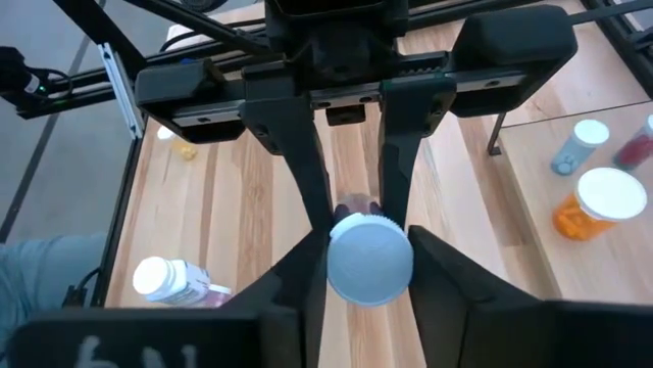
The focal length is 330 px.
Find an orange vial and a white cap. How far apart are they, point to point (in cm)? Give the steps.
Orange vial: pixel (606, 200), depth: about 25.6 cm
White cap: pixel (370, 249), depth: about 9.3 cm
Offset across the image: about 20.5 cm
Depth offset = 25.6 - 9.3 = 16.3 cm
Total distance = sqrt(offset across the image^2 + depth offset^2) = sqrt(20.5^2 + 16.3^2) = 26.2 cm
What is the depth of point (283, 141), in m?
0.142
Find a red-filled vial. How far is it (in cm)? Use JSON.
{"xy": [634, 153], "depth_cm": 31.3}
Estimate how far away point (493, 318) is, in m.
0.054
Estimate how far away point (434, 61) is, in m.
0.146
